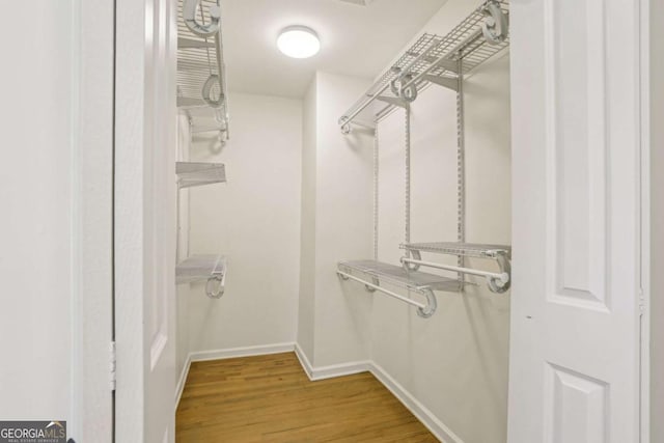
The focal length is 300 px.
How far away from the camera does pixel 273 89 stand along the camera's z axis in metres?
2.74

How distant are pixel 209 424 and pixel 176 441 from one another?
0.19m

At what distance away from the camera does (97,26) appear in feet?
1.49

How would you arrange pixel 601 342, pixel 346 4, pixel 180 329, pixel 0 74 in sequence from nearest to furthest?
pixel 0 74, pixel 601 342, pixel 346 4, pixel 180 329

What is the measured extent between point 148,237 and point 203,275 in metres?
1.06

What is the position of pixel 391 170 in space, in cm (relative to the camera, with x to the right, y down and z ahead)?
(46, -39, 229)

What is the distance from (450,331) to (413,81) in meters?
1.35

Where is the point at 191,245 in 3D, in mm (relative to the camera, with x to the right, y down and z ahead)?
(-1247, 212, 2641)

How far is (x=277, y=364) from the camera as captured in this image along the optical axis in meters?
2.58

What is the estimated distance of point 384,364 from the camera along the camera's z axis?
7.56 feet

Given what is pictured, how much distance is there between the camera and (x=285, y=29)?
192 centimetres

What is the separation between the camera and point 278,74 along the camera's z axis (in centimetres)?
247

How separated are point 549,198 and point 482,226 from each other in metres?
0.63

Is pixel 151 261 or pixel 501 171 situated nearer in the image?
pixel 151 261

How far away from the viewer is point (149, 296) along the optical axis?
21.0 inches

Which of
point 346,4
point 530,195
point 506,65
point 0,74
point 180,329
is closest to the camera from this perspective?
point 0,74

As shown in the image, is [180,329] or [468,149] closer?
[468,149]

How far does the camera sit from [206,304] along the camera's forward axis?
8.71ft

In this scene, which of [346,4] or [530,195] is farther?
[346,4]

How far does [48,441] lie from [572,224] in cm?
115

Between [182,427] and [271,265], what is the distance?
1.40 meters

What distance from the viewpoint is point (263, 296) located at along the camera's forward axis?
111 inches

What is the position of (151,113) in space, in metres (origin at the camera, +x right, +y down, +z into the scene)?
(-0.32, -0.19, 0.54)
